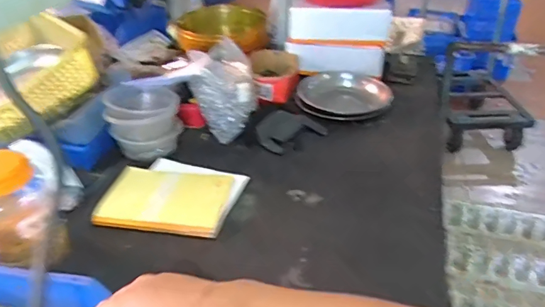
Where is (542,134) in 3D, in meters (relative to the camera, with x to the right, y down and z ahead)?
(1.142, -0.081, 1.888)

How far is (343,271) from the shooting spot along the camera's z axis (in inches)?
25.56

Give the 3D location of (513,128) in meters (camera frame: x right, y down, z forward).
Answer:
(1.026, -0.106, 1.905)

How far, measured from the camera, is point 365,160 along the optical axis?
31.89 inches

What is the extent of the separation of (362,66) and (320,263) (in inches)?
24.18

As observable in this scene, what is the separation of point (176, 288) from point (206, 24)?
93.2cm

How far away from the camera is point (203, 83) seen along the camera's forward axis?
2.923 feet

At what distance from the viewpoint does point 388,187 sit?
0.785 metres

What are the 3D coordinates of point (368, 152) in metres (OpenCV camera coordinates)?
(0.175, -0.002, 0.814)

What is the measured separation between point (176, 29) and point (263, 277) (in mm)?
773

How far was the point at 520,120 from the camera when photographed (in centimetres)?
187.7

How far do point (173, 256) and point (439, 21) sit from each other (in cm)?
228.4

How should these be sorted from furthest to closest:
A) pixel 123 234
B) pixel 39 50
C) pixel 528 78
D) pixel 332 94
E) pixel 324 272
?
pixel 528 78
pixel 332 94
pixel 39 50
pixel 123 234
pixel 324 272

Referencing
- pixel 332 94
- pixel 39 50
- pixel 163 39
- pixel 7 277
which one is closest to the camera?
pixel 7 277

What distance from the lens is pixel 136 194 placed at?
2.584 feet

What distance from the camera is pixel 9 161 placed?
608mm

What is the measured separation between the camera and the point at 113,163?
2.807 feet

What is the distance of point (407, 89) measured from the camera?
1081 millimetres

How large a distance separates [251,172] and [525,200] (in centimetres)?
135.8

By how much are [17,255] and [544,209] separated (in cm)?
176.2

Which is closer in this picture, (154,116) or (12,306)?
(12,306)

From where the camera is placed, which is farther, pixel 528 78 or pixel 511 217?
pixel 528 78

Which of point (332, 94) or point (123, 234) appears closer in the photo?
point (123, 234)
